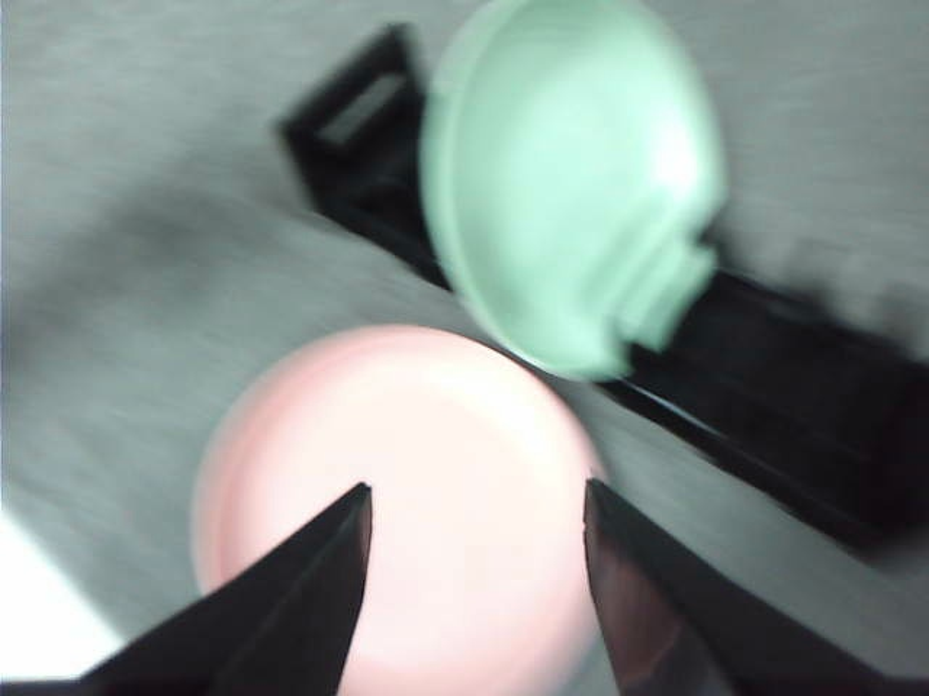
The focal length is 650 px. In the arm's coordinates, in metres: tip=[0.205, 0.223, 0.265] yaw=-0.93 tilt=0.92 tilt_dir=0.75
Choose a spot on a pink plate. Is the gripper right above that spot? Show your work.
Pink plate: at (401, 499)
Going straight down, the gripper lands at: (535, 652)
Offset right in the image: about -0.072 m
Offset up in the image: about 0.076 m
Image right, in the arm's axes = (cos(yaw), sin(yaw)) = (cos(-0.93), sin(-0.93)) = (0.598, -0.802)
Image up, in the arm's axes = (-sin(yaw), cos(yaw)) = (0.802, 0.598)
Move = offset right * image right + offset up * image up = -0.072 * (0.598, -0.802) + 0.076 * (0.802, 0.598) = (0.018, 0.103) m
New position = tip + move = (0.205, 0.223) + (0.018, 0.103) = (0.223, 0.326) m
Distance to move = sqrt(0.018^2 + 0.103^2) = 0.105 m
Lined up (within 0.02 m)? 0.105 >= 0.02, so no
